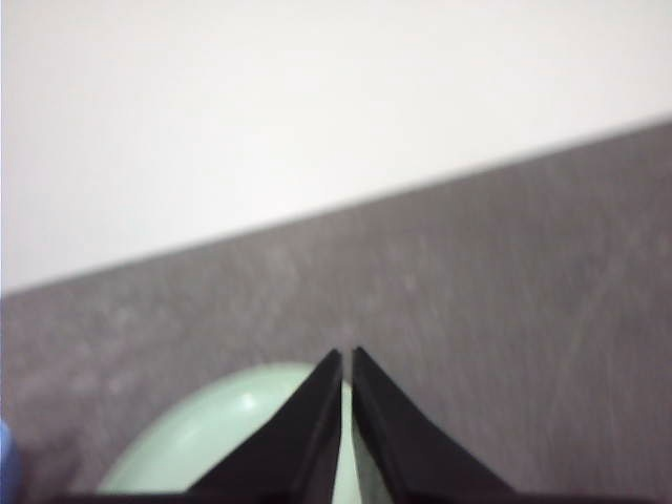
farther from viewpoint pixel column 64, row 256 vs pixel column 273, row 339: Pixel column 64, row 256
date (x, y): Not visible
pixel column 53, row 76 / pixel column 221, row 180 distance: 28.7 centimetres
